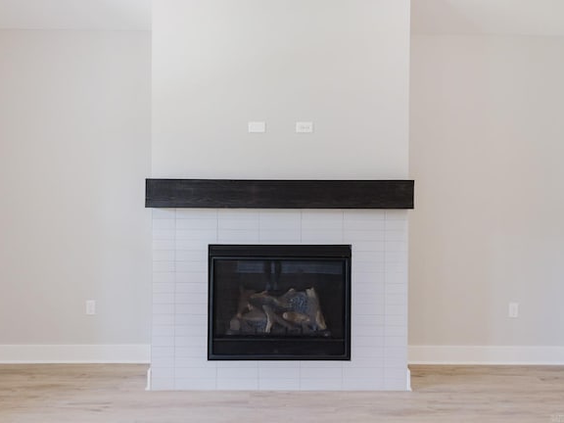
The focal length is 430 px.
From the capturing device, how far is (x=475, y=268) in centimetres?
335

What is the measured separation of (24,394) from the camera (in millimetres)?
2713

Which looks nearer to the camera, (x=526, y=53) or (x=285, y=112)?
(x=285, y=112)

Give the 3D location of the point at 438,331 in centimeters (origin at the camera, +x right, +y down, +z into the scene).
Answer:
(123, 94, 335)

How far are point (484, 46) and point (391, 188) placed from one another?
5.07ft

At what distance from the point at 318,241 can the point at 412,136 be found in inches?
47.8

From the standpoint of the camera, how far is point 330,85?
282cm

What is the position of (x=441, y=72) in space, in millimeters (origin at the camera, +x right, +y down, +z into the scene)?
(1245, -1085, 3340)

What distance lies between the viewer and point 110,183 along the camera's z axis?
131 inches

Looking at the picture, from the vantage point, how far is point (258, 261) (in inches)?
110

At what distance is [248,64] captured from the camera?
2.79 meters

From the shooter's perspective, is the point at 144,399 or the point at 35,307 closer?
the point at 144,399

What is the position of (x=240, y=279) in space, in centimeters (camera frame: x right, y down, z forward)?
(-27, 45, 280)

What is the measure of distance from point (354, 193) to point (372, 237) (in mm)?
324

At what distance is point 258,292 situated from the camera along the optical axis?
282cm

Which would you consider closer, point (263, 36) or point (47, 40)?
point (263, 36)

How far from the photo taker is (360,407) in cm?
258

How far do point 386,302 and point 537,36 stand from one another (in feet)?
7.93

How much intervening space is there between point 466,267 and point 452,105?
4.20ft

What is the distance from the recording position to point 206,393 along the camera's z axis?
2750 mm

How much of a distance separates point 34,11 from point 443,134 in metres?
3.15
